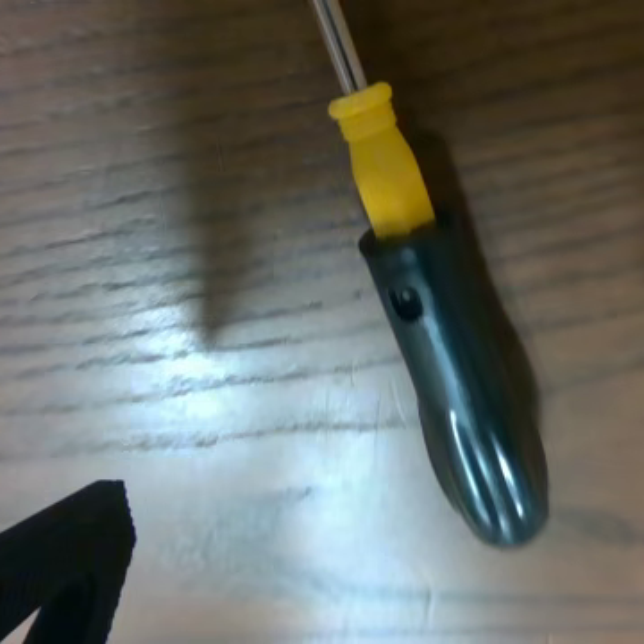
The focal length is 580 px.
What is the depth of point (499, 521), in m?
0.120
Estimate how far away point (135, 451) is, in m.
0.131
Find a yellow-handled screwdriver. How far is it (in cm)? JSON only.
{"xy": [478, 421], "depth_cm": 11.0}
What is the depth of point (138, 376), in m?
0.123
